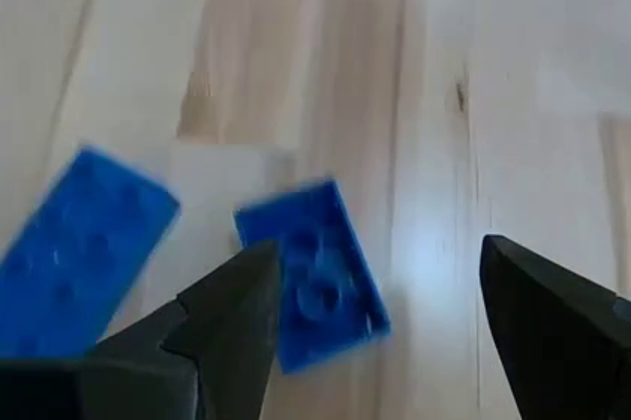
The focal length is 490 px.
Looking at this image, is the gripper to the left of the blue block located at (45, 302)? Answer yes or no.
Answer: No
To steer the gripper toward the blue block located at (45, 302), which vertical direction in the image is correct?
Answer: Down
